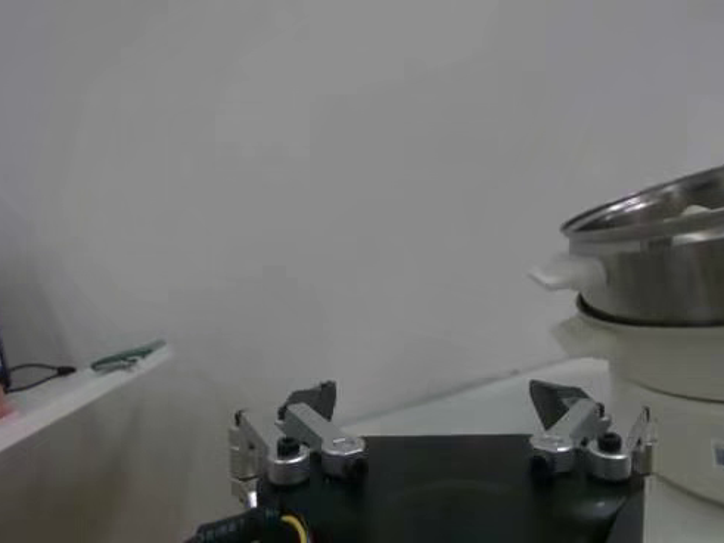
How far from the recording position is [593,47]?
2.080ft

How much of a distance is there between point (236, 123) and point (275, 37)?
5.24 inches

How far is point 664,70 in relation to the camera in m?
0.621

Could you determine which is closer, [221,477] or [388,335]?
[388,335]

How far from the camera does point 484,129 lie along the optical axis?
673 millimetres

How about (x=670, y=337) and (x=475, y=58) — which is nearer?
(x=670, y=337)

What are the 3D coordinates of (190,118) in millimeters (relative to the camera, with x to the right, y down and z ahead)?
(-251, -226, 745)

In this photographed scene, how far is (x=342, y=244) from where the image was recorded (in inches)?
28.74

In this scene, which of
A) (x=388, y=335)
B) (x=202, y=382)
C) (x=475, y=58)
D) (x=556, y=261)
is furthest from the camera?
(x=202, y=382)

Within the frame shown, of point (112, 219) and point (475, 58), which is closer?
point (475, 58)

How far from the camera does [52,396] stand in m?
0.538

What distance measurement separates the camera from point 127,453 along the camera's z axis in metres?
0.834

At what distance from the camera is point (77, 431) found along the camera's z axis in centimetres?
84.4

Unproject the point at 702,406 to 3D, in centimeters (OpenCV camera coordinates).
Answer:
(23.6, 9.3, 31.1)

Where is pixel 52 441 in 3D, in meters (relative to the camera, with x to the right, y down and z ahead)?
(-0.515, 0.285, 0.854)

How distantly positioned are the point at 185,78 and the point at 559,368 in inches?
27.30

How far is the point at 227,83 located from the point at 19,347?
550 mm

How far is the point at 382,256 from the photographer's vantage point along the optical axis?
0.722 meters

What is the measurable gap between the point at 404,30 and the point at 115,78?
436 mm

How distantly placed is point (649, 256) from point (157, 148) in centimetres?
69.6

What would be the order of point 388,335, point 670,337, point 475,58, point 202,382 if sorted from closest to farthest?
point 670,337 < point 475,58 < point 388,335 < point 202,382

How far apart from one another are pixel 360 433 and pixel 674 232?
526 mm

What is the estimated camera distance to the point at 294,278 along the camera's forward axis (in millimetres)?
750
